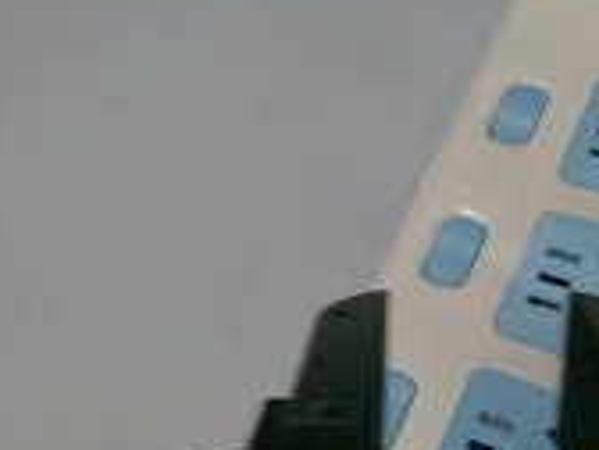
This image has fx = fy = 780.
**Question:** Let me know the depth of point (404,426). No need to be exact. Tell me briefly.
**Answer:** Along the camera's viewing axis, point (404,426) is 0.17 meters out.

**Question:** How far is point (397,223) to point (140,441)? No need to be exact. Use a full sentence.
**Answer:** Taking depth into account, point (397,223) and point (140,441) are 0.10 meters apart.

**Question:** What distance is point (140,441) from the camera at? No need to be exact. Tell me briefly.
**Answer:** Judging by eye, point (140,441) is 0.22 meters from the camera.

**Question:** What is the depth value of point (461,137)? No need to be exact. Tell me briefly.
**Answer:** In camera coordinates, point (461,137) has a depth of 0.20 meters.

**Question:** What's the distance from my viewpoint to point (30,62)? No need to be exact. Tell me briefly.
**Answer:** Along the camera's viewing axis, point (30,62) is 0.31 meters out.

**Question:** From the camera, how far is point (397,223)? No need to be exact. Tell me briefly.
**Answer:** The distance from the camera to point (397,223) is 0.23 meters.

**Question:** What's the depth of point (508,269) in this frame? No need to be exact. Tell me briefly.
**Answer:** In camera coordinates, point (508,269) has a depth of 0.18 meters.

